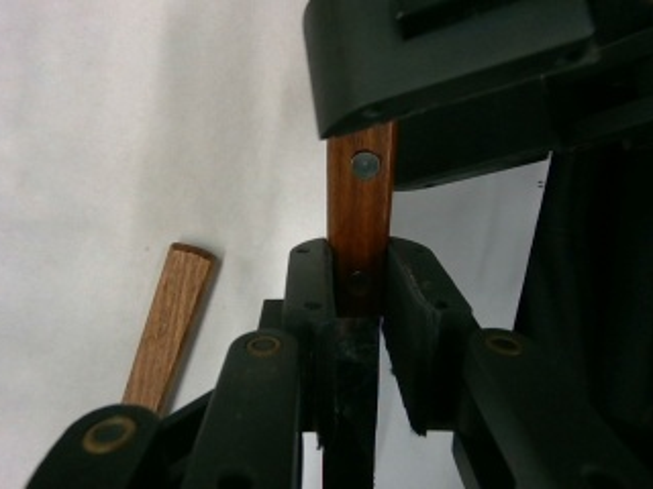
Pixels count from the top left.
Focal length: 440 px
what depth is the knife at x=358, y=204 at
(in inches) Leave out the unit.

3.4

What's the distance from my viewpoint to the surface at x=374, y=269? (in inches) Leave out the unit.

3.5

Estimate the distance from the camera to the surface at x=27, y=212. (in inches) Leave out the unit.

6.0

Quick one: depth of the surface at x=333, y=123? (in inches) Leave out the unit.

2.7

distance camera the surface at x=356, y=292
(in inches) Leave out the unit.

3.5

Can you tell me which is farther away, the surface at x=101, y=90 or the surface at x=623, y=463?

surface at x=101, y=90

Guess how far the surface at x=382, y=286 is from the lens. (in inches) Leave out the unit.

3.5

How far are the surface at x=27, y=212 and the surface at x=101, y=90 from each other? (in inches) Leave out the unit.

2.0

